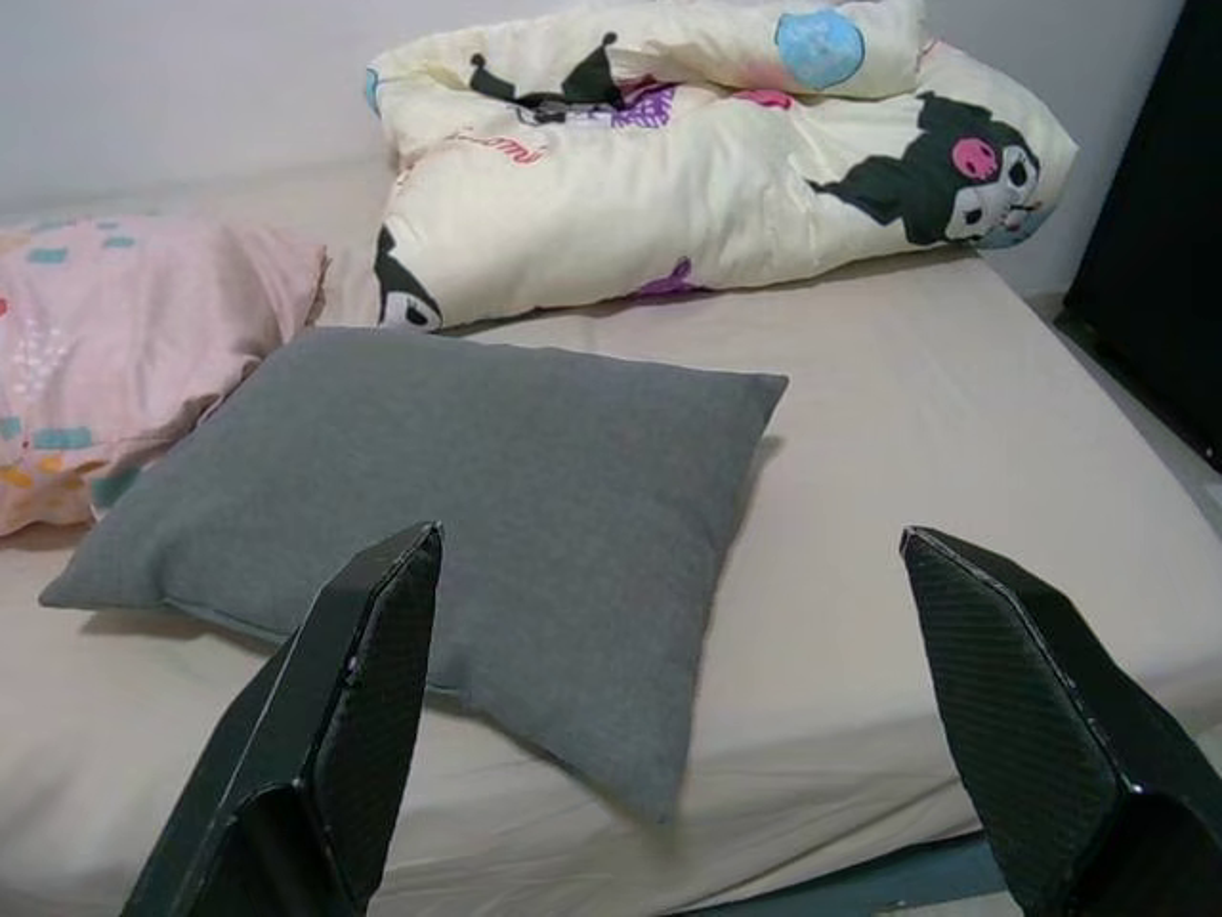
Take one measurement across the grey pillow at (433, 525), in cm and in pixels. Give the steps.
True size: about 36.5 cm
Endpoints: (165, 456), (712, 598)
Size in the image = sqrt((712 - 165)^2 + (598 - 456)^2) = 565 px
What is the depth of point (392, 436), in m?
0.472
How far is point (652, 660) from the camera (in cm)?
40.1
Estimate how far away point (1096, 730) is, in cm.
7.0
